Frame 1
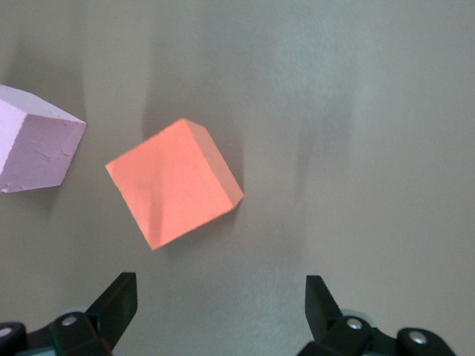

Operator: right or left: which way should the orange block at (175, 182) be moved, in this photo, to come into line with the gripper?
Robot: Right
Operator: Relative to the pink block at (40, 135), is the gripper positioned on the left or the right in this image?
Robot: Right
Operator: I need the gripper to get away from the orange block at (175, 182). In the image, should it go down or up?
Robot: Down
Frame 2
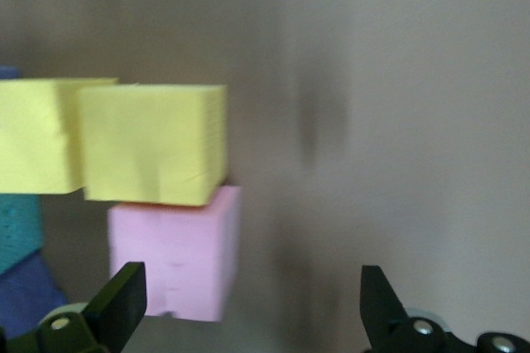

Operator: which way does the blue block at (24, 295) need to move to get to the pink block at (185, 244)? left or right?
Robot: Right
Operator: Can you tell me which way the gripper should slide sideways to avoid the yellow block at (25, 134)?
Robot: Right
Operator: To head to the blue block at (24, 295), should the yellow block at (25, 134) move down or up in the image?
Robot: Down
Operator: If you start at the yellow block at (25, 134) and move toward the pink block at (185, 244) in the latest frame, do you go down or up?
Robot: Down
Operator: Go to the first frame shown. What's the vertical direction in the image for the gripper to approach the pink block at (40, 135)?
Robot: Up
